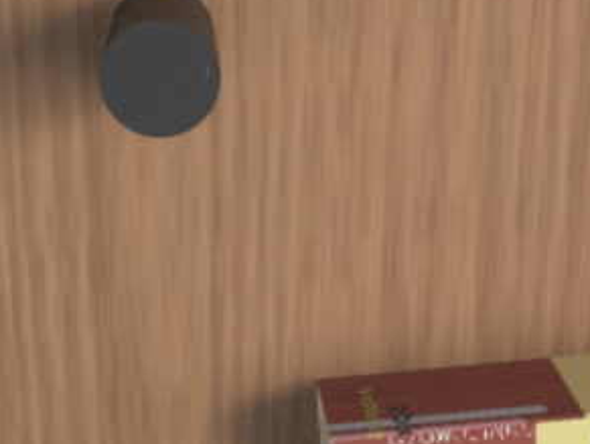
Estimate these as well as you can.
Prompt: From the camera, how far is the cylinder located at (161, 61)?
[A] 0.107 meters
[B] 0.167 meters
[C] 0.261 meters
[D] 0.069 meters
Response: C

Prompt: What is the distance between the camera and the spot at (207, 88)?
[A] 0.978 meters
[B] 1.882 meters
[C] 0.508 meters
[D] 0.264 meters
Response: D

Prompt: what is distance of the spot at (481, 161) to the camera
[A] 0.323 meters
[B] 0.148 meters
[C] 0.068 meters
Response: A

Prompt: How far apart are the spot at (207, 88) and the cylinder located at (161, 61) in real space, point to point?
Response: 0.012 meters

Prompt: I'd like to know the distance between the spot at (11, 278) and the spot at (475, 394).
[A] 0.126 meters
[B] 0.034 meters
[C] 0.065 meters
Response: A

Prompt: Could you estimate how far the spot at (475, 394) is from the camera?
[A] 0.199 meters
[B] 0.328 meters
Response: B

